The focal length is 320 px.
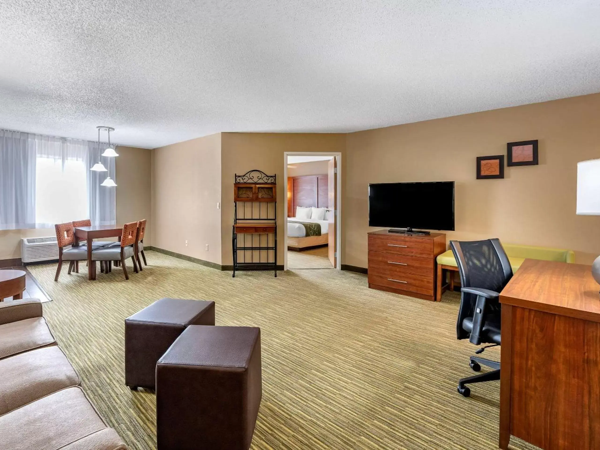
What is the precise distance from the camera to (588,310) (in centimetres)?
141

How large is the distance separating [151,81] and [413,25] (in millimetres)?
2423

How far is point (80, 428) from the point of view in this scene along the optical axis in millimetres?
1056

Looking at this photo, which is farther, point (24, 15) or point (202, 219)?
point (202, 219)

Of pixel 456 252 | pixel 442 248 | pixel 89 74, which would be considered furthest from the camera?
pixel 442 248

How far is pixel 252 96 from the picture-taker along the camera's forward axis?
3533mm

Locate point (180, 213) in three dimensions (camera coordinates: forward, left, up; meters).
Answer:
(6.60, 2.51, 0.25)

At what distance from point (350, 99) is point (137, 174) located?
5.61 metres

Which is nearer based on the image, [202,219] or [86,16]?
[86,16]

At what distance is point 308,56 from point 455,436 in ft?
8.99

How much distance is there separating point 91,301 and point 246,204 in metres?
2.75

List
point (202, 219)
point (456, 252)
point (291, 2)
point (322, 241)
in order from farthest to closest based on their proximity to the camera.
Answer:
point (322, 241)
point (202, 219)
point (456, 252)
point (291, 2)

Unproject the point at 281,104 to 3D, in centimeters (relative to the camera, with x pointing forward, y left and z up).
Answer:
(383, 23, 146)

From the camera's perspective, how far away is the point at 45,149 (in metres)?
5.81

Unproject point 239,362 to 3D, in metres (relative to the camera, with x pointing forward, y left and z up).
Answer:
(1.53, 0.29, -0.66)

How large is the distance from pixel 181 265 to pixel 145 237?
2.18 metres

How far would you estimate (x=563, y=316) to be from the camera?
148 centimetres

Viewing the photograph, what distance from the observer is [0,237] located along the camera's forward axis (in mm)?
5493

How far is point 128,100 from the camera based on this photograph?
369cm

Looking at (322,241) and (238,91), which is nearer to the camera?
(238,91)

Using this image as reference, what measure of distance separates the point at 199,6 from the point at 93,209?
5895 millimetres

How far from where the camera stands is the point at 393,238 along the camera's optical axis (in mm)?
4317

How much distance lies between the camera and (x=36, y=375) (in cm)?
137
